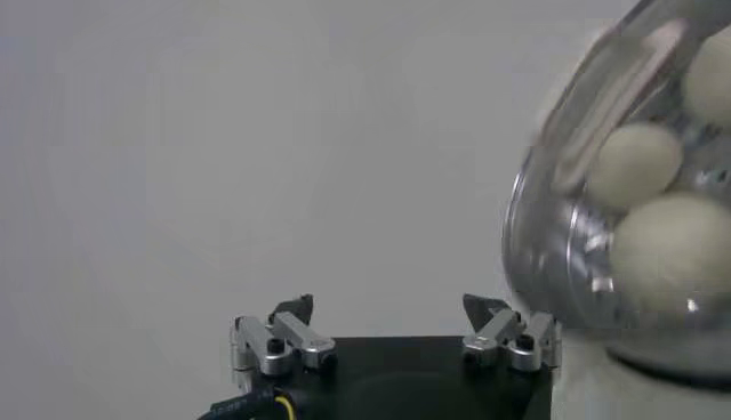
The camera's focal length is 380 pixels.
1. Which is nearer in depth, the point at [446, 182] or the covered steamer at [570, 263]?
the covered steamer at [570, 263]
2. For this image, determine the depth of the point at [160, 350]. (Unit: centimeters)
60 centimeters
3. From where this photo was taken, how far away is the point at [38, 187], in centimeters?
55 centimeters
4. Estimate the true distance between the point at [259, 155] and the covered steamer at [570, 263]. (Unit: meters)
0.43 meters
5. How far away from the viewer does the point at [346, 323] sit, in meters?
0.60 meters
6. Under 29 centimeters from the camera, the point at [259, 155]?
no
